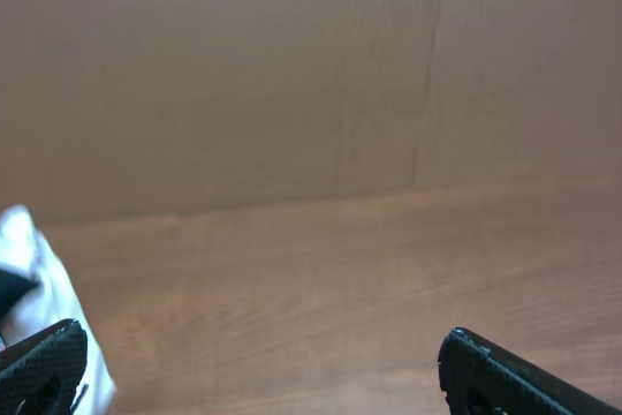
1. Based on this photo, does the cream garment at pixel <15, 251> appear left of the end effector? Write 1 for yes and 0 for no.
1
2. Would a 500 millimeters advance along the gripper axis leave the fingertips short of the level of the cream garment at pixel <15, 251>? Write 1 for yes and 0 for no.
0
